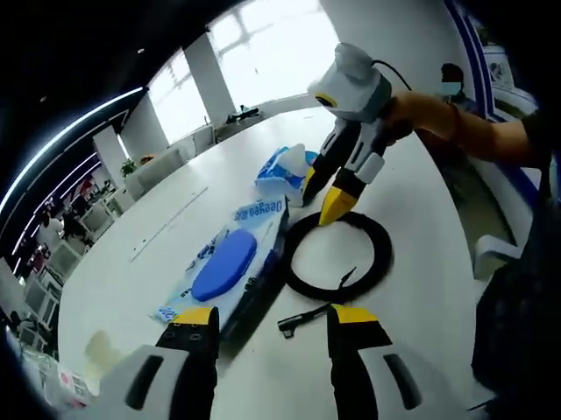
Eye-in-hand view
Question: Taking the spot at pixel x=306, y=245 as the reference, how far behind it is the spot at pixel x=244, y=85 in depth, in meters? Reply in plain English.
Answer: That's about 1.760 m.

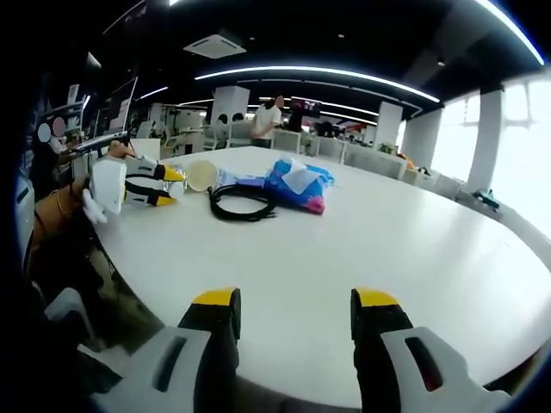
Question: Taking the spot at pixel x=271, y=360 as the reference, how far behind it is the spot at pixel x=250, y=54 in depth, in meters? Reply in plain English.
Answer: That's about 2.659 m.

